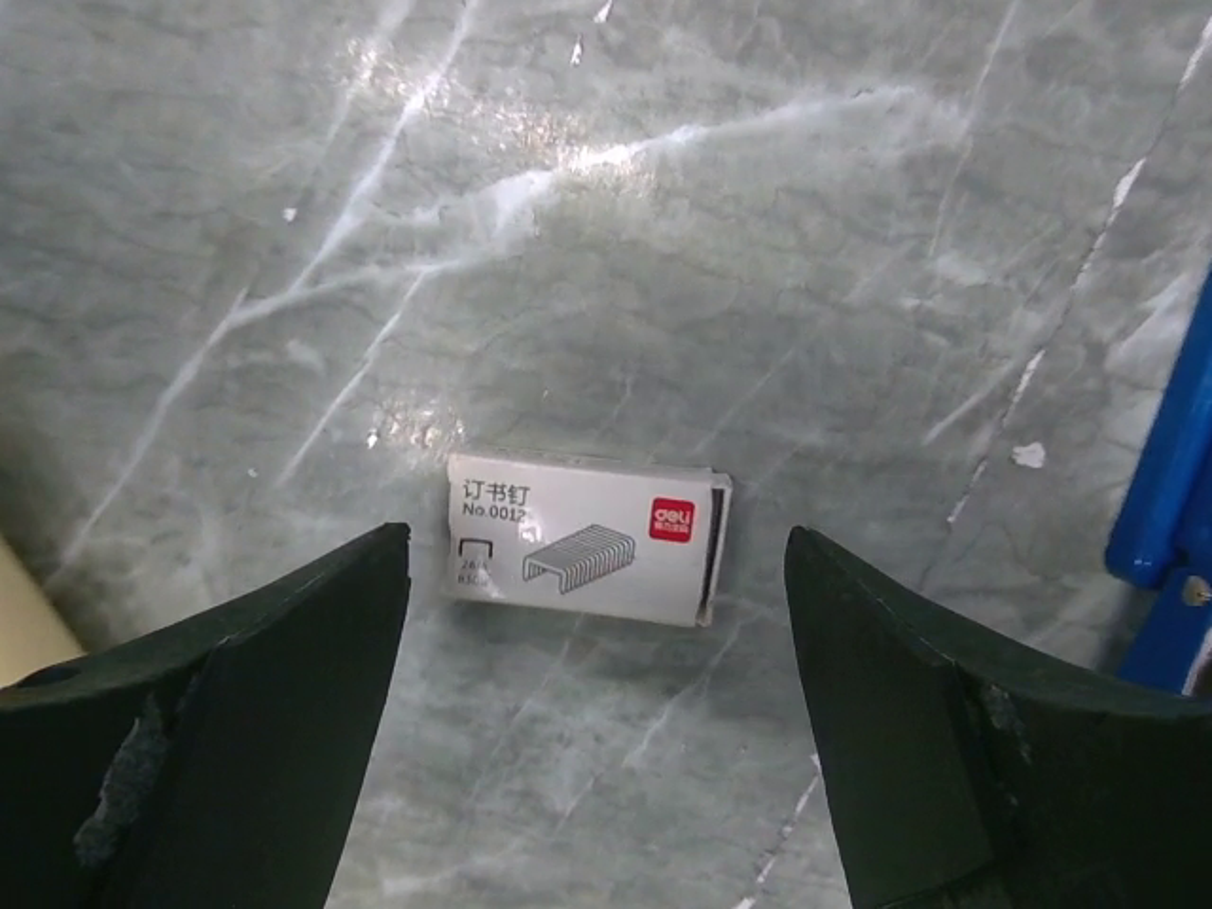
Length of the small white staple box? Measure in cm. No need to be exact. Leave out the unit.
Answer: 6
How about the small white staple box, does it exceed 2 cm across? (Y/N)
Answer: Y.
